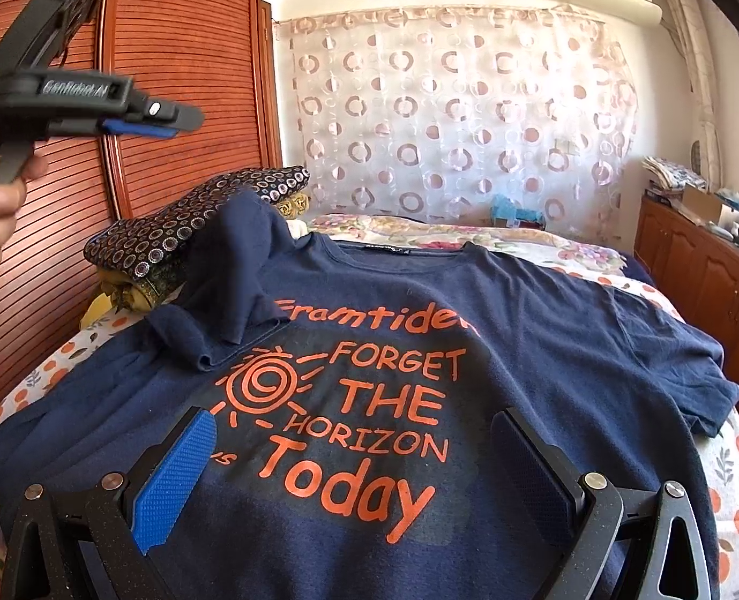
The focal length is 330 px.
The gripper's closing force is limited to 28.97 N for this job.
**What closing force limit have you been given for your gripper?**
28.97 N

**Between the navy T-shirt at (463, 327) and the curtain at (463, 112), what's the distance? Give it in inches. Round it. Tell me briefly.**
The navy T-shirt at (463, 327) and the curtain at (463, 112) are 77 inches apart.

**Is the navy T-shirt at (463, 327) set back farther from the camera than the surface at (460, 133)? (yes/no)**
No

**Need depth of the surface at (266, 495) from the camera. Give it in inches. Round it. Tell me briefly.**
Relative to the camera, the surface at (266, 495) sits at a depth of 5 inches.

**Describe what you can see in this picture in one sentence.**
A navy T-shirt with orange lettering and a sun design is spread out on a bed, with gripper jaws in front of it, another gripper held up at the left, and a patterned curtain behind.

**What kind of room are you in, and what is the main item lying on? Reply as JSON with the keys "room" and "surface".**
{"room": "bedroom", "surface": "bed"}

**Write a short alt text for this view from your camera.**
Navy printed T-shirt laid on a bed

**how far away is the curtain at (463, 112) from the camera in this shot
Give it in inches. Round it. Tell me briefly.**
The curtain at (463, 112) is at a depth of 68 inches.

